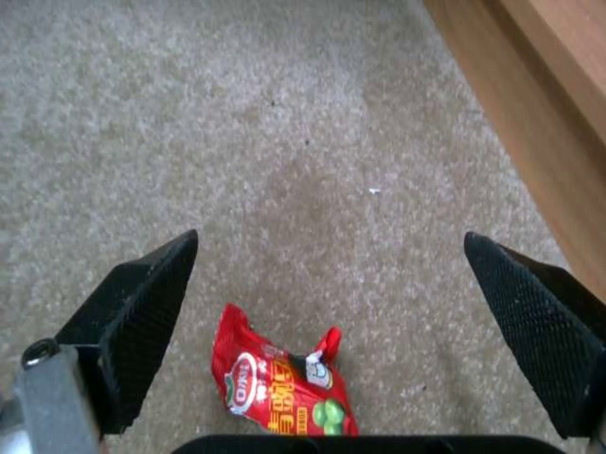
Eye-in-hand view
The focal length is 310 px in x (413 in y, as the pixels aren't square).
**I want to know how far the surface at x=255, y=94 is from the red snack wrapper at x=278, y=391.
(A) 34.0 cm
(B) 70.5 cm
(C) 16.4 cm
(D) 146.4 cm**
C

**I'd like to know which is nearer the camera: the red snack wrapper at x=278, y=391 or the surface at x=296, y=180.
(A) the surface at x=296, y=180
(B) the red snack wrapper at x=278, y=391**
B

**Is the separation between the surface at x=255, y=94 and the camera under 10 cm?
(A) No
(B) Yes**
A

**Compute the norm of the vector from the surface at x=445, y=29 to the surface at x=413, y=133.
(A) 19.9 cm
(B) 39.5 cm
(C) 10.0 cm**
C

**Estimate the depth separation of the surface at x=447, y=37 relative to the surface at x=560, y=120.
(A) 2.9 cm
(B) 5.0 cm
(C) 8.5 cm**
C

**Say the depth of the surface at x=413, y=133.
(A) 24.0 cm
(B) 39.3 cm
(C) 64.2 cm**
A

**Depth comparison between the surface at x=445, y=29 and the surface at x=237, y=300: which is farther?
(A) the surface at x=237, y=300
(B) the surface at x=445, y=29**
B

